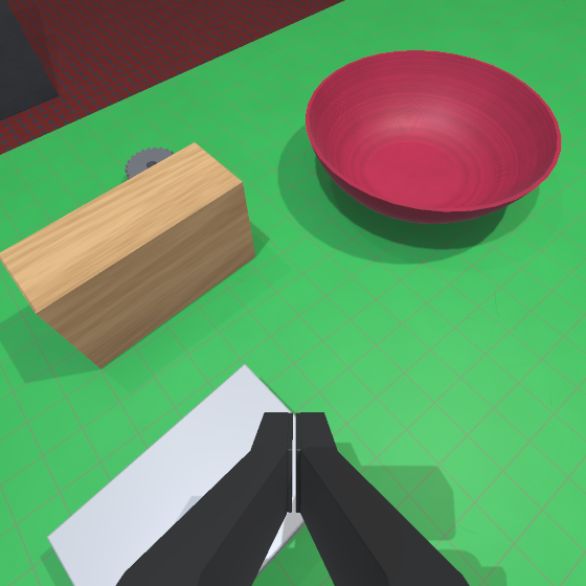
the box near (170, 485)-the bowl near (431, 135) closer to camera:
the box
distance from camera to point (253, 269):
323 mm
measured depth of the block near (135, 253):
236 mm
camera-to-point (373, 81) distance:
379 mm
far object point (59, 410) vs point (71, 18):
point (71, 18)
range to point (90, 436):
260 mm
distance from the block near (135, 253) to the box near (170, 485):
126 mm
